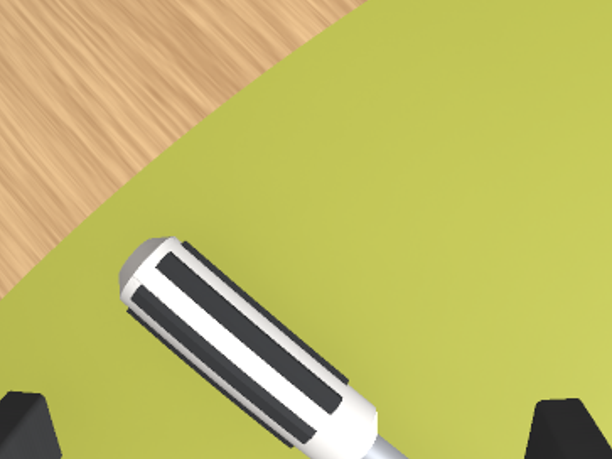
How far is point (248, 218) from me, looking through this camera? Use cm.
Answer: 10.2 cm
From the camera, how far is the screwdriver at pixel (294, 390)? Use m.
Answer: 0.088 m
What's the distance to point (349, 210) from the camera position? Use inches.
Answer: 4.0 in
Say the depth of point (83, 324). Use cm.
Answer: 10.3 cm
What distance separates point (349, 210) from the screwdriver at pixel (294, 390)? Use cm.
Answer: 3.4 cm
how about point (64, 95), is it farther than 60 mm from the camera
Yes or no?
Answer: yes
